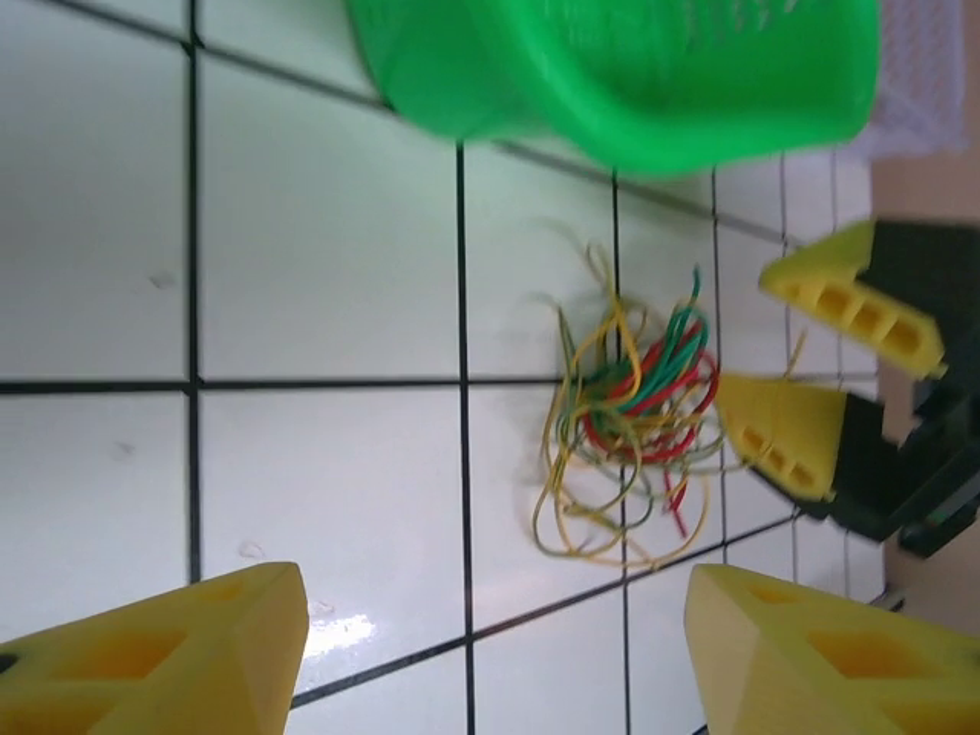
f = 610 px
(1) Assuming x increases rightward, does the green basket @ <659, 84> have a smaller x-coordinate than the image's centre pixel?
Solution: no
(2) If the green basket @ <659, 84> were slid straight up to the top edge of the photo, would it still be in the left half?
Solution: no
